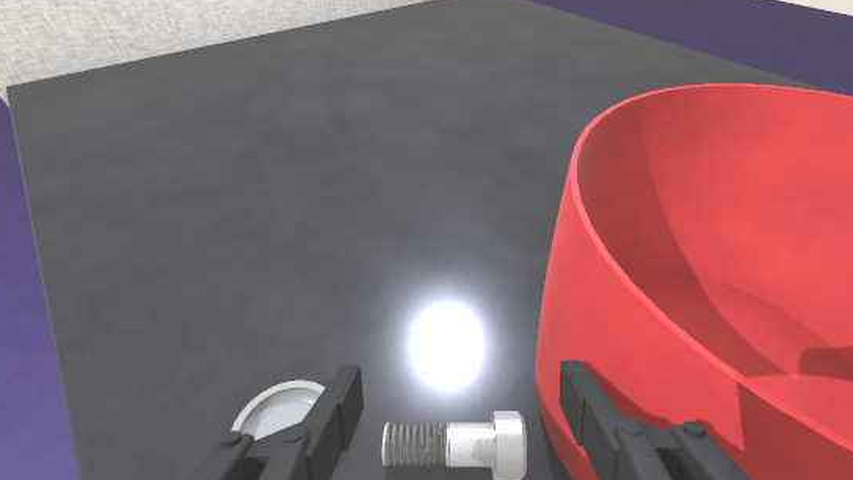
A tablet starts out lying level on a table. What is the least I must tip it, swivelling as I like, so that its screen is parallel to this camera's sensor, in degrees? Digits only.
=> 48
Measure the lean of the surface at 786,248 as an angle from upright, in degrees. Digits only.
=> 4
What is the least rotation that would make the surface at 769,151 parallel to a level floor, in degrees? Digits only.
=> 89
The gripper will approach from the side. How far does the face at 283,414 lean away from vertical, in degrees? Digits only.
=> 89
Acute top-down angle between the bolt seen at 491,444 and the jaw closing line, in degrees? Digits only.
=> 1
